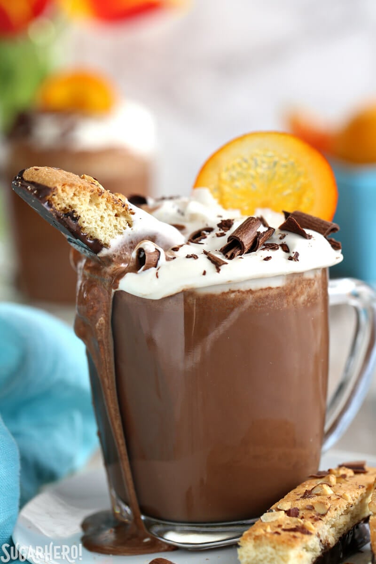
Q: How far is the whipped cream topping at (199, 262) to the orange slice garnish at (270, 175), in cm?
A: The distance is about 7.0 cm.
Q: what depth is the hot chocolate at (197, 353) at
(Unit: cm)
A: The depth is 39.3 cm.
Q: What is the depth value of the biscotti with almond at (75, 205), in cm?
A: Estimated at 37.8 cm.
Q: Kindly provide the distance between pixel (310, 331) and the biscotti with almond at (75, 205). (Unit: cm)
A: It's about 9.8 cm.
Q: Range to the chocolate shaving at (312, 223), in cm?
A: Close to 40.5 cm.
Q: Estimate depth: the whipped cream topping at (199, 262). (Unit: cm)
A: It's roughly 37.9 cm from the lens.
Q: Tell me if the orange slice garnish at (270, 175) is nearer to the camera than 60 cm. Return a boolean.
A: true
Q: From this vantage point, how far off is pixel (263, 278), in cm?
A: Looks like 38.7 cm.
